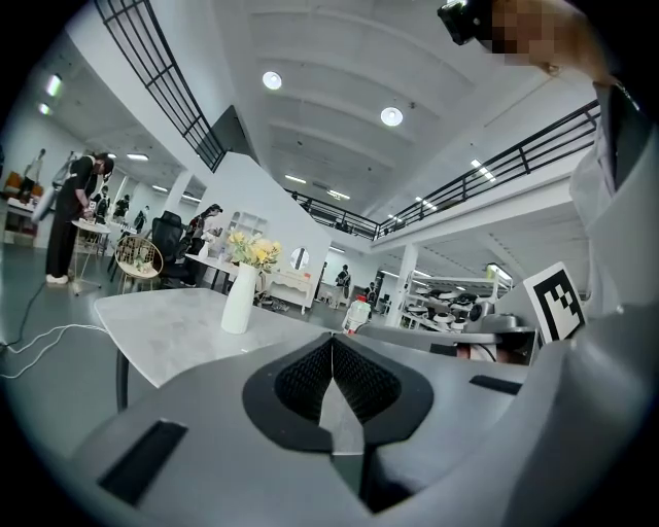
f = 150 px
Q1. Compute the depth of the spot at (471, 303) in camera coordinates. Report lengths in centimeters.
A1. 171cm

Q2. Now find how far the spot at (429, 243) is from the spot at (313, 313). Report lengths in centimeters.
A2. 326cm

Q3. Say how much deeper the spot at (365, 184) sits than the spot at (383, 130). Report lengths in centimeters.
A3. 303cm

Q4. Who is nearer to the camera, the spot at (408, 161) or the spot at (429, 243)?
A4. the spot at (429, 243)

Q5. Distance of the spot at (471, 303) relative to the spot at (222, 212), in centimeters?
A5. 539cm

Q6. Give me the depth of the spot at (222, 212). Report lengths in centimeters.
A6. 346cm

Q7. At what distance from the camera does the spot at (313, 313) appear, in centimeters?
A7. 390cm

